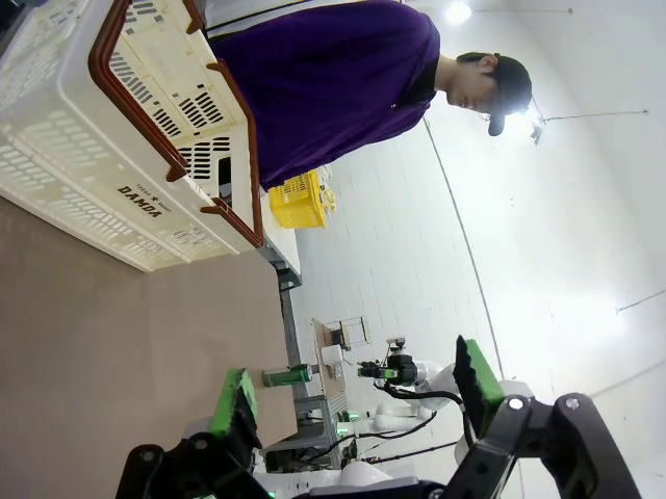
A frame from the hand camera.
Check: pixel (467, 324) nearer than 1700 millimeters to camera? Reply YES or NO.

NO

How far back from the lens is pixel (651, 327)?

roughly 328.5 centimeters

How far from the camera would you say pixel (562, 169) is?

roughly 404.8 centimeters

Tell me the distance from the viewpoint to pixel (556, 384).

roughly 354.2 centimeters

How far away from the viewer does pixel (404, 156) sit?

roughly 461.6 centimeters

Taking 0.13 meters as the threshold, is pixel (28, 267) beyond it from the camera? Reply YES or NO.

YES

